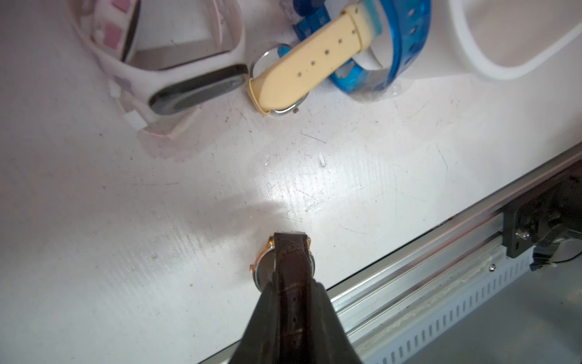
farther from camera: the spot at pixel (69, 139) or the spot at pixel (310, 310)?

The spot at pixel (69, 139)

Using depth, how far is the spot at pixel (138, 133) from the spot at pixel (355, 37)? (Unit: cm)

11.5 centimetres

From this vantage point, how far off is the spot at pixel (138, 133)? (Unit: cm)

10.8 centimetres

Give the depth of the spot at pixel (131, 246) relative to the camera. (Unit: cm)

11.9 centimetres

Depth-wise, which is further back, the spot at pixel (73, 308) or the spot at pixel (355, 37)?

The spot at pixel (73, 308)

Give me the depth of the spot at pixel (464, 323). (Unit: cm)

25.5 centimetres

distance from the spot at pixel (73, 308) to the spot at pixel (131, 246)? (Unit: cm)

4.4 centimetres

